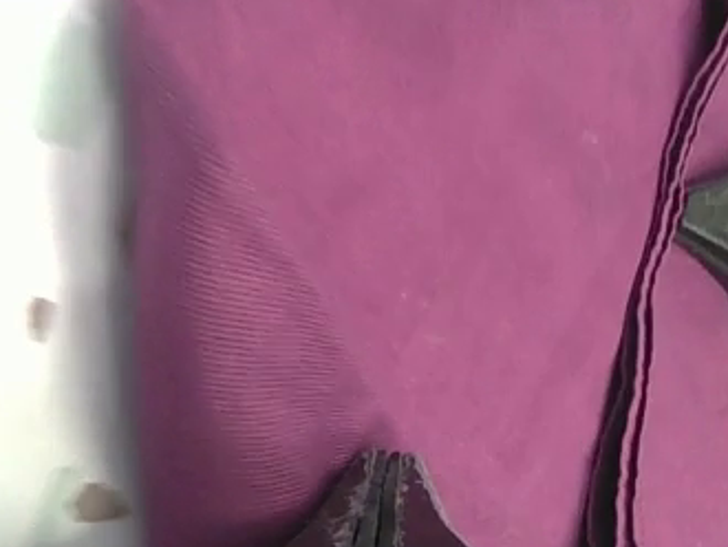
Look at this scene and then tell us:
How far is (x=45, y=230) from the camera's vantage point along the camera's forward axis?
0.328 ft

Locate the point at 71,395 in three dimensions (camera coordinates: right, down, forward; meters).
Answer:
(-0.034, 0.014, 0.103)

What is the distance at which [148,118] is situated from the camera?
10.7 centimetres

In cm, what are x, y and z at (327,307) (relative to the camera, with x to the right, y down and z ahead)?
(-0.5, 0.6, 13.7)

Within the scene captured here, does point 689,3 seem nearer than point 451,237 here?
No

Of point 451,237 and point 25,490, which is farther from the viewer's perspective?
point 451,237

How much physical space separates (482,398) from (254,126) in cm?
8.9

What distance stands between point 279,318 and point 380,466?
2.9 cm

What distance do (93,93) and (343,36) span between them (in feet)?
0.17

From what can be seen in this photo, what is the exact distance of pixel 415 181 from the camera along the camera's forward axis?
0.16 metres

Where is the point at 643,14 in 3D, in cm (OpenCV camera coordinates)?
(8.3, -7.7, 25.2)

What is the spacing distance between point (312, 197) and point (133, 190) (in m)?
0.04

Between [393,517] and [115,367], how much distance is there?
3.9 cm

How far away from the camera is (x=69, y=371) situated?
0.338 feet

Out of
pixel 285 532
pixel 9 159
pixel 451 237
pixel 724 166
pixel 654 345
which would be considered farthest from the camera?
pixel 724 166

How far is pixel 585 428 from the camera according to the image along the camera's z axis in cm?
23.4

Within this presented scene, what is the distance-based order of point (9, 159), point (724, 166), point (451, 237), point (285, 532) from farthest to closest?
point (724, 166) → point (451, 237) → point (285, 532) → point (9, 159)

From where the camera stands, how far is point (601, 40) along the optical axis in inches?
9.01

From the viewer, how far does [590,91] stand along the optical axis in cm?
22.6

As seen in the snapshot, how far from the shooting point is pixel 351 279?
14.7 cm

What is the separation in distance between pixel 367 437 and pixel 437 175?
0.180ft

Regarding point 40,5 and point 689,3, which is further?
point 689,3

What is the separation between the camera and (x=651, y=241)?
0.27 m
